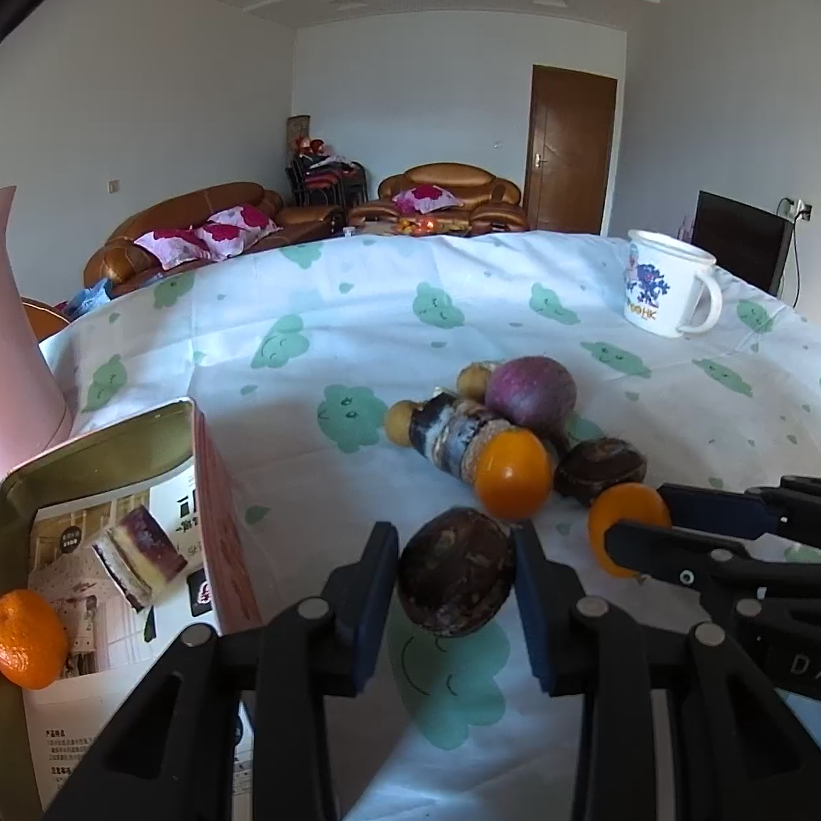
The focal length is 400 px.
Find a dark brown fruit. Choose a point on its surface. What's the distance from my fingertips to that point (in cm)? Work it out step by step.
Where the fingertips would meet: at (452, 535), depth ≈ 13.1 cm
Dark brown fruit: at (457, 573), depth ≈ 10.3 cm
Forward = object depth - fingertip depth = 10.3 - 13.1 = -2.8 cm
Right of the fingertips ≈ 0.1 cm
Down from the fingertips ≈ 0.3 cm
Distance = sqrt(forward^2 + right^2 + down^2) = sqrt((-2.8)^2 + 0.1^2 + 0.3^2) = 2.8 cm
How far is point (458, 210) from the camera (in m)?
3.04
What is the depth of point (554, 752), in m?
0.10
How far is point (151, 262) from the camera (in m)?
1.62
